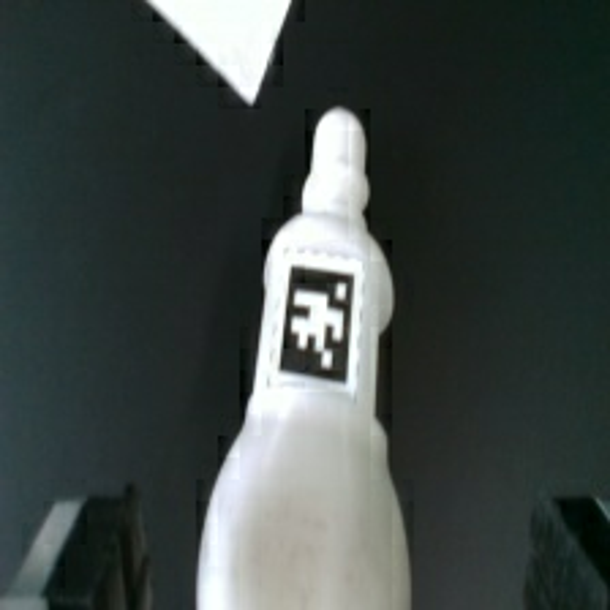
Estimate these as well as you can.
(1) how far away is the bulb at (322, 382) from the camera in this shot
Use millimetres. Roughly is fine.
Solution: roughly 121 mm
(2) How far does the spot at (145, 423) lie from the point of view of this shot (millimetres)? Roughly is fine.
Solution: roughly 155 mm
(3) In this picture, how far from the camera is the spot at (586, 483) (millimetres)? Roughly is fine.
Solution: roughly 178 mm
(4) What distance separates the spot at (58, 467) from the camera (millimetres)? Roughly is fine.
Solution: roughly 149 mm
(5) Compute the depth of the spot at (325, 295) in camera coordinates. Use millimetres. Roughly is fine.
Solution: roughly 129 mm
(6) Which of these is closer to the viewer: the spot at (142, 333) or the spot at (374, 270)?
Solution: the spot at (374, 270)
